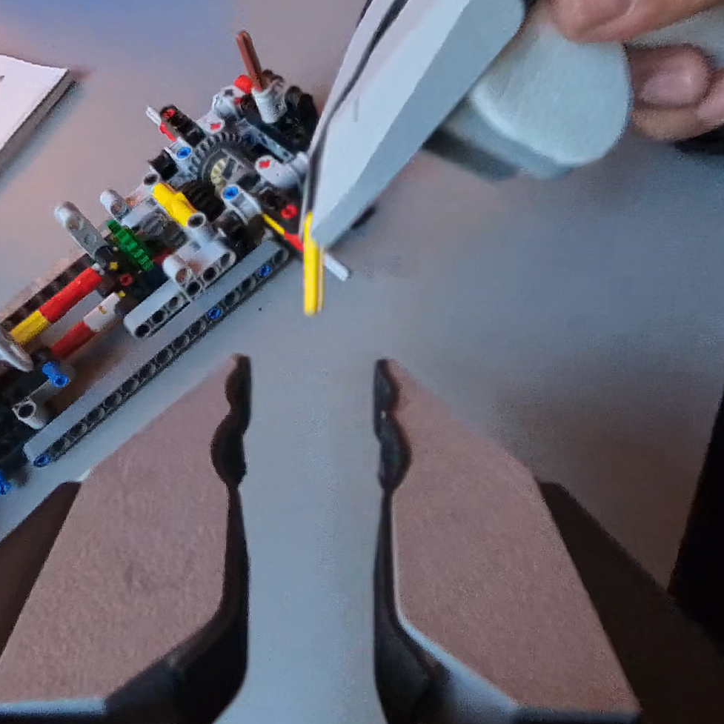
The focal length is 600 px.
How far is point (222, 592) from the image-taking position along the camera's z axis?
0.235 ft

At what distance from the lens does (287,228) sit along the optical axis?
0.21 metres

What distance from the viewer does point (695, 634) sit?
7.2 centimetres

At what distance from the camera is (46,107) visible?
0.999 feet

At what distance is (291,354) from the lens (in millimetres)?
211

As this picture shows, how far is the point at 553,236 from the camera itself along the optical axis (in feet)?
0.71

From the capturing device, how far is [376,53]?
0.463ft

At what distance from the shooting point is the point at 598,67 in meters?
0.15

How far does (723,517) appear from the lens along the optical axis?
23.2 centimetres

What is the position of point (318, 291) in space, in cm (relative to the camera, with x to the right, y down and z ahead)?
(-1.3, -1.7, 15.5)
